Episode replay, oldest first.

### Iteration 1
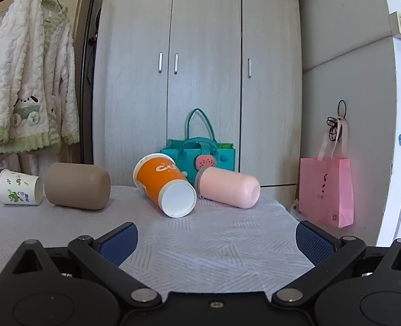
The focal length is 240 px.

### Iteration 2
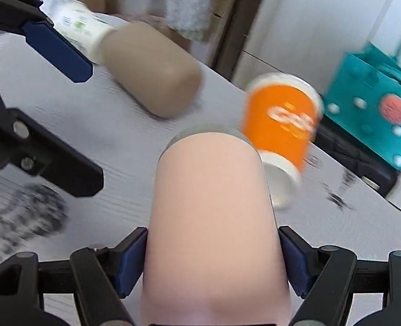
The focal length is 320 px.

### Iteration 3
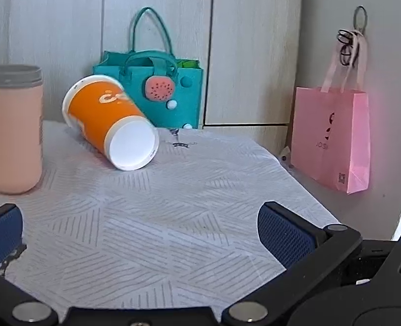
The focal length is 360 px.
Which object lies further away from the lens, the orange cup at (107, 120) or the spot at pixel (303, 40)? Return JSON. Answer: {"result": "spot at pixel (303, 40)"}
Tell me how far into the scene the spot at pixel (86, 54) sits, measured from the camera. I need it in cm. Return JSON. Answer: {"result_cm": 103.9}
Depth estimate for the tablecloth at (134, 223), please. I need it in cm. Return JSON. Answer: {"result_cm": 29.3}
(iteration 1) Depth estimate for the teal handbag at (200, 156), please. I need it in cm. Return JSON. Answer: {"result_cm": 93.4}
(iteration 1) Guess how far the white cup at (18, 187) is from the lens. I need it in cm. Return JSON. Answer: {"result_cm": 34.7}
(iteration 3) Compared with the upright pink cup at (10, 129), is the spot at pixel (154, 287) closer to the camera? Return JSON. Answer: {"result": true}
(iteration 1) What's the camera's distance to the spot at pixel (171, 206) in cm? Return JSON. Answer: {"result_cm": 36.9}
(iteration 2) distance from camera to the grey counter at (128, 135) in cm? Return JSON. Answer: {"result_cm": 32.4}
